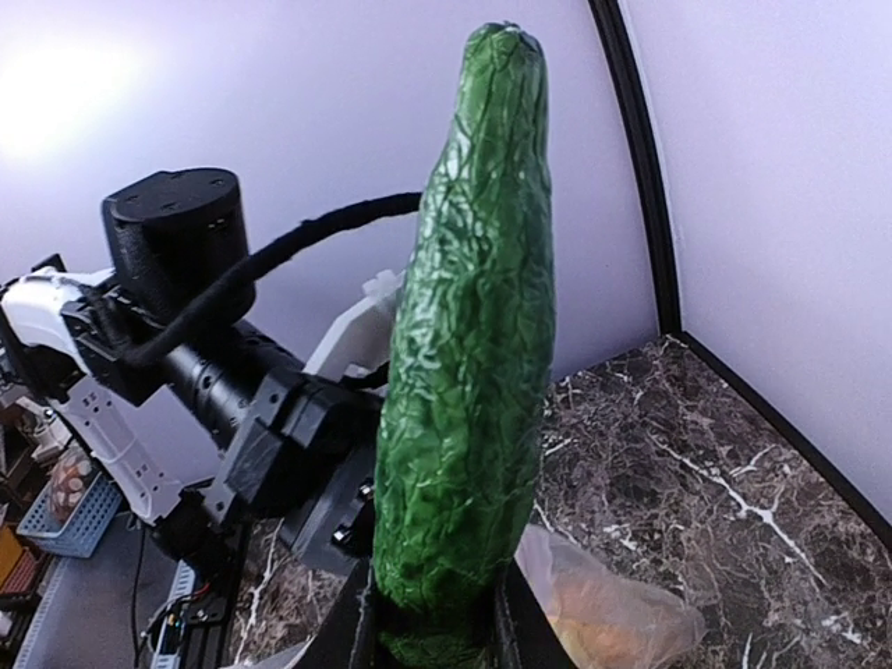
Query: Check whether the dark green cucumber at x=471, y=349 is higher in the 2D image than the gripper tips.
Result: Yes.
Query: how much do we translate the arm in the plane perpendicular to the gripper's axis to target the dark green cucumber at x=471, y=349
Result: 0.5 centimeters right and 5.6 centimeters up, roughly.
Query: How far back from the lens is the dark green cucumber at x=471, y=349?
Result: 6.8 centimeters or so.
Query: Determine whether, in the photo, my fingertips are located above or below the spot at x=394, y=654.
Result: The fingertips appear above the spot at x=394, y=654 in the photo.
